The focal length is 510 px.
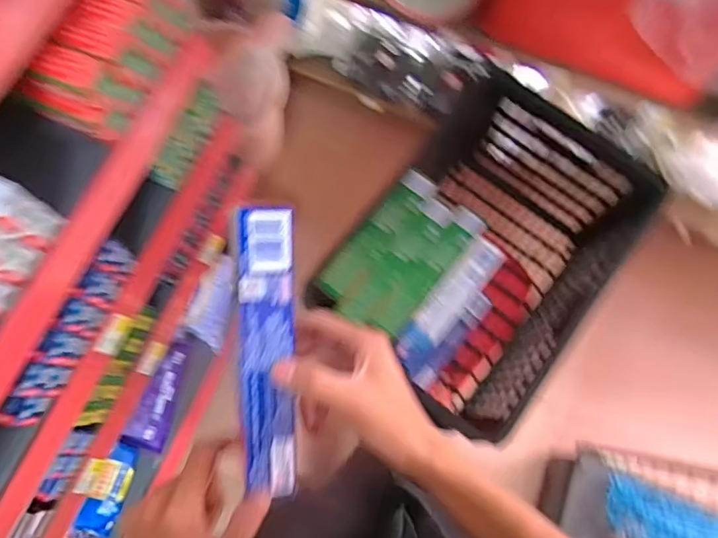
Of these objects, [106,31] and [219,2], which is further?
[219,2]

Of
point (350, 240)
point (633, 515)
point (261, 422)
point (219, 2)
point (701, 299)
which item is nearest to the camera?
point (261, 422)

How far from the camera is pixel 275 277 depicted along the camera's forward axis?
31.7cm

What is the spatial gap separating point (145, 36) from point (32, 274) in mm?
303

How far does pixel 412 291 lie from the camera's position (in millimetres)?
709

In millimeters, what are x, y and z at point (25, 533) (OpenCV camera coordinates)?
(-549, 436, 834)

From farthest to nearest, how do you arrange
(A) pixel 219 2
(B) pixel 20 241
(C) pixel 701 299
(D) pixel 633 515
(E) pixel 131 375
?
(C) pixel 701 299, (A) pixel 219 2, (D) pixel 633 515, (E) pixel 131 375, (B) pixel 20 241

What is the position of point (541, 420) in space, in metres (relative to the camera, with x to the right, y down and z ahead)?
(0.502, 0.416, 1.396)

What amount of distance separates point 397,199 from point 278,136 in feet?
2.608

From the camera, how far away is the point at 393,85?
1435 millimetres

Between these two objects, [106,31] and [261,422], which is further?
[106,31]

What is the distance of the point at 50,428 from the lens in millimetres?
734

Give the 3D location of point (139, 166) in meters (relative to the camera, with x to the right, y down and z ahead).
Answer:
(-0.281, -0.131, 0.647)

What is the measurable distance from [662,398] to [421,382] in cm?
120.6

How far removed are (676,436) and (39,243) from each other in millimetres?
1755

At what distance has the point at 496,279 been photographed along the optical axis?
3.367ft

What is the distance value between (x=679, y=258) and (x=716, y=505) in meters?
0.910

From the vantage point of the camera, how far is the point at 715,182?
44.89 inches

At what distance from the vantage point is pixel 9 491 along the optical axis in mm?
706

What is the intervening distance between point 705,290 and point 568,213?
0.787 metres

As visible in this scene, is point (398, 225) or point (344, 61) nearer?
point (398, 225)

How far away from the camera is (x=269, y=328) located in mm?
320

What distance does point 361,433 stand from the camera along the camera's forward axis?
1.079 feet
